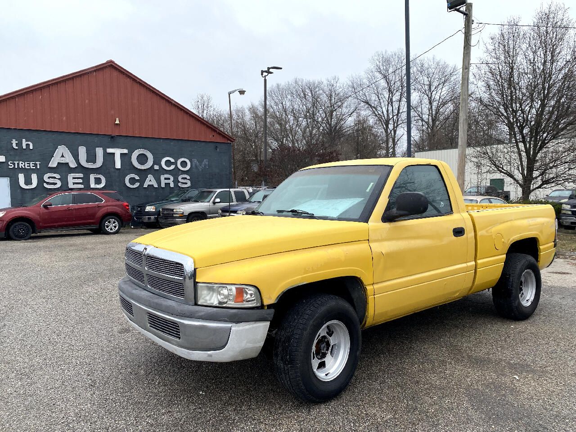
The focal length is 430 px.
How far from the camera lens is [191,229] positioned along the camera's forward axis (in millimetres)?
3572

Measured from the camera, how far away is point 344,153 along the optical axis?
1913 inches

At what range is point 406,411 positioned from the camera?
2.98 meters

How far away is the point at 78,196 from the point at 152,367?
12.5 metres

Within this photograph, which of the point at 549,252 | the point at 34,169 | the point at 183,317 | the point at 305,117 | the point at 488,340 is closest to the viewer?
the point at 183,317

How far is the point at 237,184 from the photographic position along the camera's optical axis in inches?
1543

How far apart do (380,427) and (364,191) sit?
1.86 m

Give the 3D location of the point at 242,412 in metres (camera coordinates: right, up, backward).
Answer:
(-0.32, -1.39, -3.01)

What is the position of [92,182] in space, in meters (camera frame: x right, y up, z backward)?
(-8.58, 1.45, -18.69)

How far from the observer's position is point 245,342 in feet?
9.09

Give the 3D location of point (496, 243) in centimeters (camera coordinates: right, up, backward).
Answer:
(220, -29, -451)

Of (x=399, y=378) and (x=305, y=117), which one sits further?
(x=305, y=117)

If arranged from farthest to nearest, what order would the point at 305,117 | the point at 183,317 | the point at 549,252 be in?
the point at 305,117 > the point at 549,252 > the point at 183,317

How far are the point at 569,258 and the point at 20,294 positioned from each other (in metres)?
11.0

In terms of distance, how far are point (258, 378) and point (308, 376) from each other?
790mm

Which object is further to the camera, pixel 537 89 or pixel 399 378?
pixel 537 89

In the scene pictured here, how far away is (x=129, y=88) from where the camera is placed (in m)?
19.4

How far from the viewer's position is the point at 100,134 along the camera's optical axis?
18609 millimetres

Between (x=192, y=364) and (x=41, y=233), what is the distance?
14420 millimetres

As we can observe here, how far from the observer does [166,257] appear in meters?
3.01

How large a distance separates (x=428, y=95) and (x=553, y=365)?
159ft

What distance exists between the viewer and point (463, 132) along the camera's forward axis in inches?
544

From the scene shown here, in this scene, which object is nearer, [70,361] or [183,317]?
[183,317]
